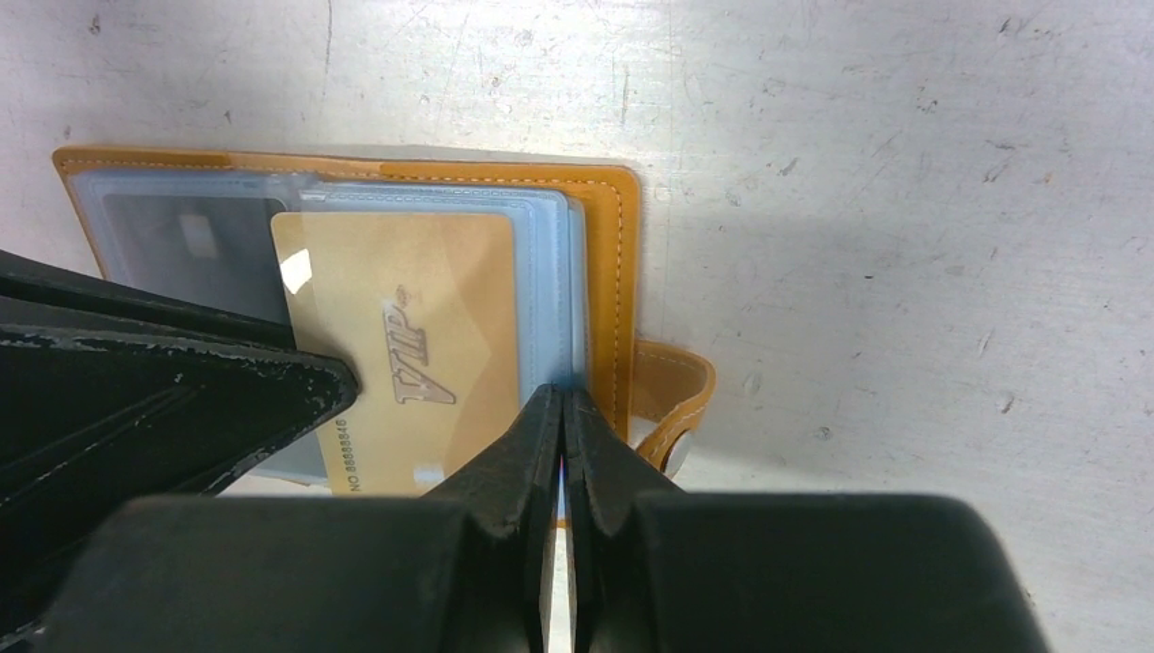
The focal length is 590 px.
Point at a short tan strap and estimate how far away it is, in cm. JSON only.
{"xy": [675, 377], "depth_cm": 14.3}
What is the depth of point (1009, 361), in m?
0.124
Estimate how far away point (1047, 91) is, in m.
0.103
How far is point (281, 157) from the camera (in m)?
0.146
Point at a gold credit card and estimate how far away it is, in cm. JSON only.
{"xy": [398, 278], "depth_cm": 14.0}
